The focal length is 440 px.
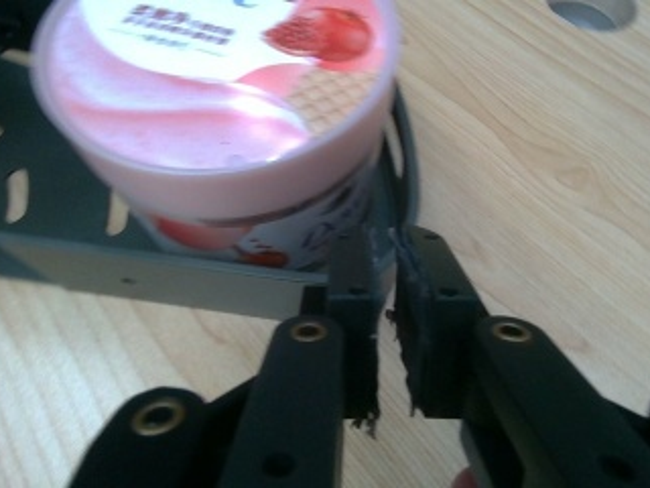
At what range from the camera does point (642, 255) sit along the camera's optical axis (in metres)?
0.17

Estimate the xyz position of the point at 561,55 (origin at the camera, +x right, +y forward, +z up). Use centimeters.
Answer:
(12.0, 21.9, 9.5)

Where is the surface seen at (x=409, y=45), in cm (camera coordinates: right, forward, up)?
(4.3, 22.1, 10.0)

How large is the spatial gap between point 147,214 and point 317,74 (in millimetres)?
59

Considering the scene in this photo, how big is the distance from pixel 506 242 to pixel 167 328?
0.13m

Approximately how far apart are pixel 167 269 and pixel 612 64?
0.23m

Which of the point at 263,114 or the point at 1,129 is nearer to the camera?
the point at 263,114

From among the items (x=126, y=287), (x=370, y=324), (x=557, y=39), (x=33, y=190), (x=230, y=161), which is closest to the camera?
(x=370, y=324)

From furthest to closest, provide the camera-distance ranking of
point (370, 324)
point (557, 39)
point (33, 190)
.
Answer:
point (557, 39) > point (33, 190) > point (370, 324)

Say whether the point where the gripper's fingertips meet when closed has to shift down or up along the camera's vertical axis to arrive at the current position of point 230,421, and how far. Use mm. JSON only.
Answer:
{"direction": "down", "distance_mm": 19}

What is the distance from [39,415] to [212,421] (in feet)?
0.39

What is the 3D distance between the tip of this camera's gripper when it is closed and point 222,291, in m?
0.05

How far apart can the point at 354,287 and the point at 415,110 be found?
147mm

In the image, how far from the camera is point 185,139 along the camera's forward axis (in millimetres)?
103

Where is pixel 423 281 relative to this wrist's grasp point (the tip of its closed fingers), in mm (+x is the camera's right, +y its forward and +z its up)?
(6, -30, -1)

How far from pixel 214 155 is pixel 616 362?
15.0 cm

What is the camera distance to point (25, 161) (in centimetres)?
18.8

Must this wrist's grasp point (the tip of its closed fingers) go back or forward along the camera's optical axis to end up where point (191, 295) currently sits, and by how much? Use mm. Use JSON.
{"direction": "forward", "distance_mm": 35}

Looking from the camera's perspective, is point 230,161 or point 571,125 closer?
point 230,161

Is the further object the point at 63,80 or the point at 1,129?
the point at 1,129

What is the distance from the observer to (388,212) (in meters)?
0.17

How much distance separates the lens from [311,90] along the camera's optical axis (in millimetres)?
109

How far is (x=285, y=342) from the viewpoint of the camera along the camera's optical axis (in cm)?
6.9

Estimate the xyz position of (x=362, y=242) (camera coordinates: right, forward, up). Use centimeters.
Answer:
(0.8, 9.3, 0.0)

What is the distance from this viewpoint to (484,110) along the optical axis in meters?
0.20

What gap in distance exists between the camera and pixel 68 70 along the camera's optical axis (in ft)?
0.37

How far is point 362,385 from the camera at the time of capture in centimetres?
7.7
